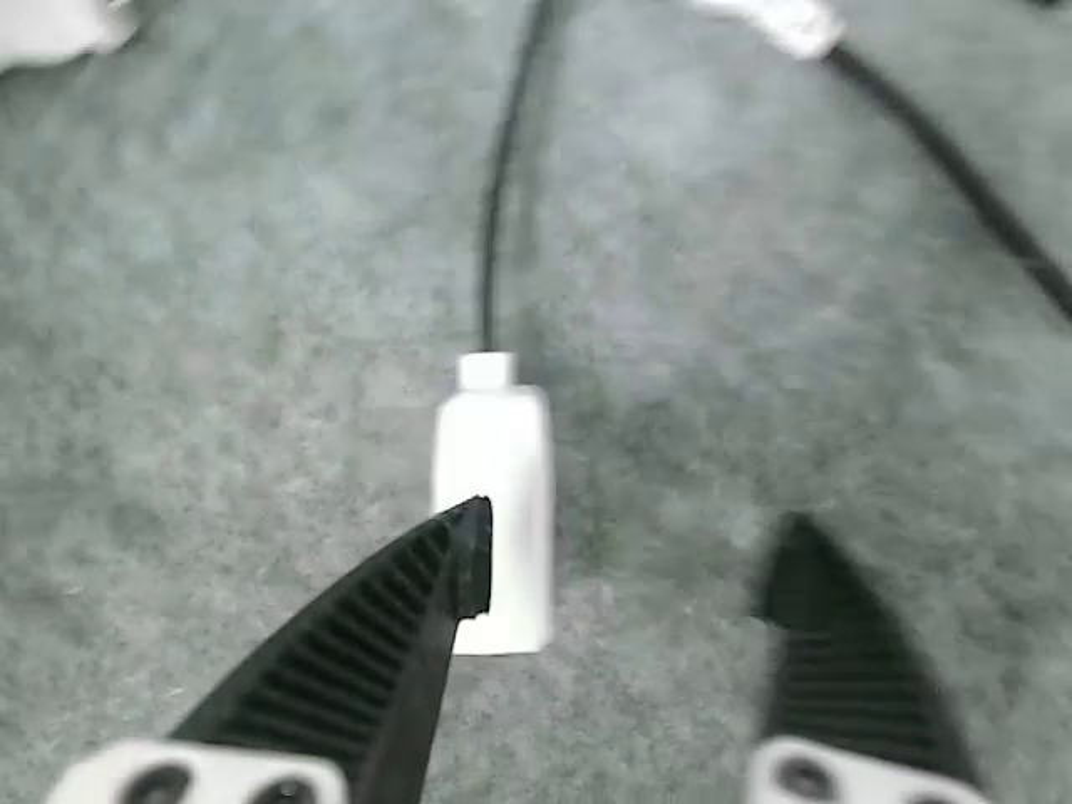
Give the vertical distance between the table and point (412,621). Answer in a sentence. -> It's 7.0 centimetres up.
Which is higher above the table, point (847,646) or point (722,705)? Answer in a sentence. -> It's point (847,646).
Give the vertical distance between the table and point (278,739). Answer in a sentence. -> It's 8.9 centimetres up.
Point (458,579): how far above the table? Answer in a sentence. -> It's 5.5 centimetres up.
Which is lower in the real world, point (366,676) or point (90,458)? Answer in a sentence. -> It's point (90,458).
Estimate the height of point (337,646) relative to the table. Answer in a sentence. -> It's 7.6 centimetres up.
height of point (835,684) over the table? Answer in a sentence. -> It's 8.3 centimetres up.
